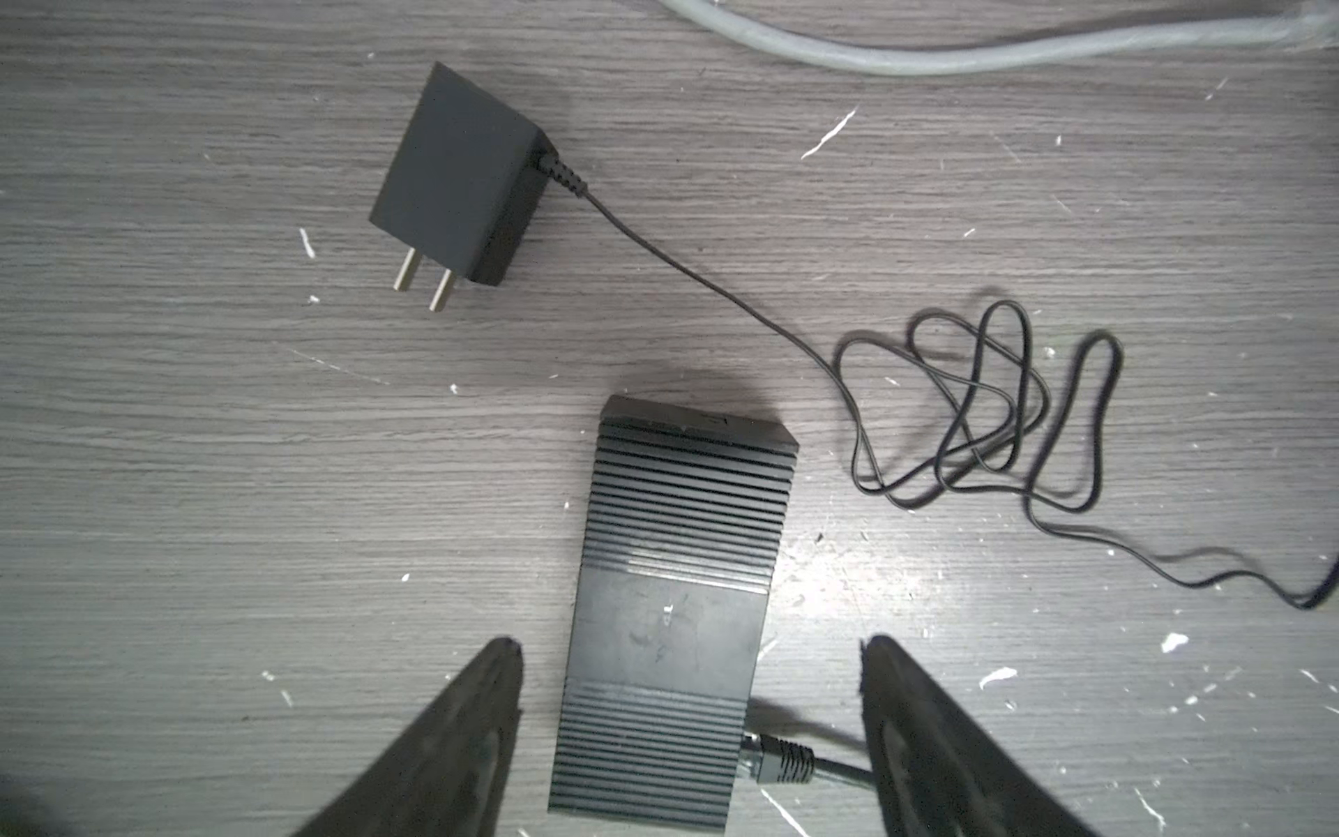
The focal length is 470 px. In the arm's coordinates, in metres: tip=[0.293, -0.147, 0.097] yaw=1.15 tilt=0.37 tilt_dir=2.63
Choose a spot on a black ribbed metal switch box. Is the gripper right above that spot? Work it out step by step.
Black ribbed metal switch box: pixel (690, 483)
Spot straight below the gripper: (674, 543)
Error right in the picture ≈ 0.005 m
Error up in the picture ≈ 0.020 m
Picture right, in the arm's axes = (cos(yaw), sin(yaw)) = (cos(1.15), sin(1.15)) = (0.408, 0.913)
Picture up, in the arm's axes = (-sin(yaw), cos(yaw)) = (-0.913, 0.408)
Move = error right × picture right + error up × picture up = 0.005 × (0.408, 0.913) + 0.020 × (-0.913, 0.408) = (-0.016, 0.013) m
Goal = tip + move = (0.293, -0.147) + (-0.016, 0.013) = (0.277, -0.134) m
Distance to move = √((-0.016)² + 0.013²) = 0.021 m
Lined up (within 0.02 m)? 0.021 ≥ 0.02, so no
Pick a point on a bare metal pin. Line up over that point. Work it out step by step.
Bare metal pin: pixel (415, 257)
Spot straight below the gripper: (674, 543)
Error right in the picture ≈ -0.084 m
Error up in the picture ≈ 0.090 m
Picture right, in the arm's axes = (cos(yaw), sin(yaw)) = (cos(1.15), sin(1.15)) = (0.408, 0.913)
Picture up, in the arm's axes = (-sin(yaw), cos(yaw)) = (-0.913, 0.408)
Move = error right × picture right + error up × picture up = -0.084 × (0.408, 0.913) + 0.090 × (-0.913, 0.408) = (-0.116, -0.040) m
Goal = tip + move = (0.293, -0.147) + (-0.116, -0.040) = (0.177, -0.187) m
Distance to move = √((-0.116)² + (-0.040)²) = 0.123 m
Lined up already (within 0.02 m)? 0.123 ≥ 0.02, so no
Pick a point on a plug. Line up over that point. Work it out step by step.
Plug: pixel (462, 187)
Spot straight below the gripper: (674, 543)
Error right in the picture ≈ -0.063 m
Error up in the picture ≈ 0.107 m
Picture right, in the arm's axes = (cos(yaw), sin(yaw)) = (cos(1.15), sin(1.15)) = (0.408, 0.913)
Picture up, in the arm's axes = (-sin(yaw), cos(yaw)) = (-0.913, 0.408)
Move = error right × picture right + error up × picture up = -0.063 × (0.408, 0.913) + 0.107 × (-0.913, 0.408) = (-0.123, -0.014) m
Goal = tip + move = (0.293, -0.147) + (-0.123, -0.014) = (0.170, -0.161) m
Distance to move = √((-0.123)² + (-0.014)²) = 0.124 m
Lined up already (within 0.02 m)? 0.124 ≥ 0.02, so no
